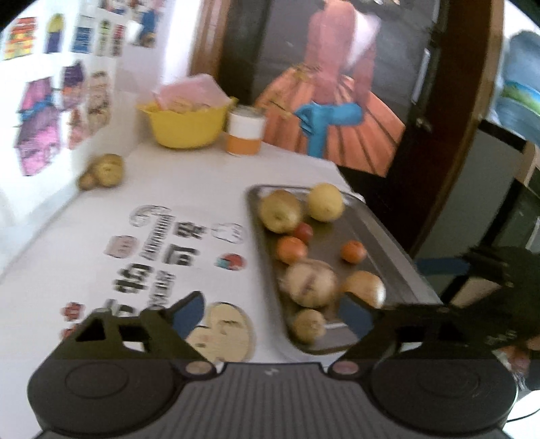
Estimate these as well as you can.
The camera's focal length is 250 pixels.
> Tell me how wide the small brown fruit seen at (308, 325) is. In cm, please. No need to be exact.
Close to 3 cm.
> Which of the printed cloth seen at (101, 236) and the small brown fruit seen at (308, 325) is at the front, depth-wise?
It looks like the small brown fruit is nearer.
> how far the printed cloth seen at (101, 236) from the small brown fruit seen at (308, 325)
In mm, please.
The distance is about 249 mm.
